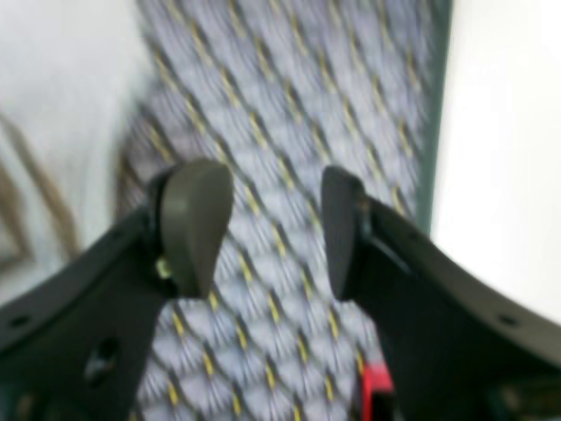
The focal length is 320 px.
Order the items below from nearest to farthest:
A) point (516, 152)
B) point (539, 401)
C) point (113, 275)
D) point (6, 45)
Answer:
point (539, 401) → point (113, 275) → point (6, 45) → point (516, 152)

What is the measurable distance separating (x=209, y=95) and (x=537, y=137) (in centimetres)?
22.0

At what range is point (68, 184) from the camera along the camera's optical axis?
7.03 inches

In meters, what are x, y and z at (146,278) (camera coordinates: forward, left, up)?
(0.083, 0.035, -0.018)

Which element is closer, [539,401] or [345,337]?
[539,401]

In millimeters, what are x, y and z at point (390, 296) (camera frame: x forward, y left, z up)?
(78, -27, -21)

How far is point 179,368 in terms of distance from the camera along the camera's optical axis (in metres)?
0.188

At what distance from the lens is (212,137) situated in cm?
18.9

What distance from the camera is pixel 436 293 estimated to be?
0.064 m

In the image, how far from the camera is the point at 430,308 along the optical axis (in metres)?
0.065

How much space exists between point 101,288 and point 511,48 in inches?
10.72

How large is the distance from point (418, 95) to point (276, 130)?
3.69 inches

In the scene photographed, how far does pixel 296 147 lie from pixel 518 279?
17.6cm

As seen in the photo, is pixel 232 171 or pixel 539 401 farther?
pixel 232 171

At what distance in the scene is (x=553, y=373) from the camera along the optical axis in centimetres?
4.5

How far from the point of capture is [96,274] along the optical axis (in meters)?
0.065

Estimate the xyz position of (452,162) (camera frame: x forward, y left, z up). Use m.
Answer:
(0.213, -0.112, 0.031)

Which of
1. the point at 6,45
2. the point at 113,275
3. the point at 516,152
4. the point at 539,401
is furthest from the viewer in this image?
the point at 516,152

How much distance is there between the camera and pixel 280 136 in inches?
7.69

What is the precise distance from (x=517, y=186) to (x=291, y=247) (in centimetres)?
15.9

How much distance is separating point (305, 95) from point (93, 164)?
0.132 m

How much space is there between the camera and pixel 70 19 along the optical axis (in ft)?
0.578
